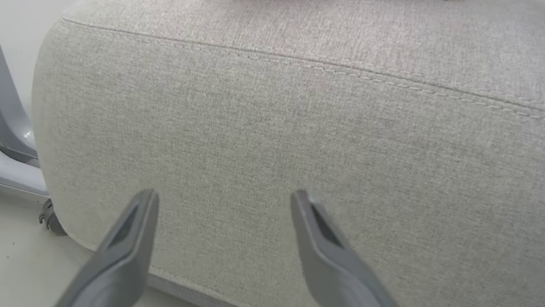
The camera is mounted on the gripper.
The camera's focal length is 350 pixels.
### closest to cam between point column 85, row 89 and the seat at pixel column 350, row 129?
seat at pixel column 350, row 129

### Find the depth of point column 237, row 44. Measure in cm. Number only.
22.5

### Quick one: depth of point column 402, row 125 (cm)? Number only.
20.2

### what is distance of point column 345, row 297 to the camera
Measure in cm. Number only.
6.6

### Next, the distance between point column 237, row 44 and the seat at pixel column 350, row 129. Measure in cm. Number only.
8.8

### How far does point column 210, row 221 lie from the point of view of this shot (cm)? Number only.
25.8

